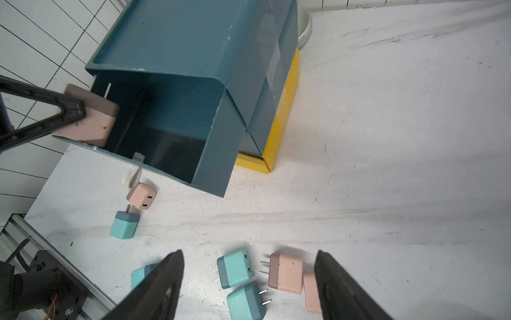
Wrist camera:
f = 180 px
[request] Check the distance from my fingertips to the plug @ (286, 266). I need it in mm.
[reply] 190mm.
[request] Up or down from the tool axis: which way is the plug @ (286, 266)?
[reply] Down.
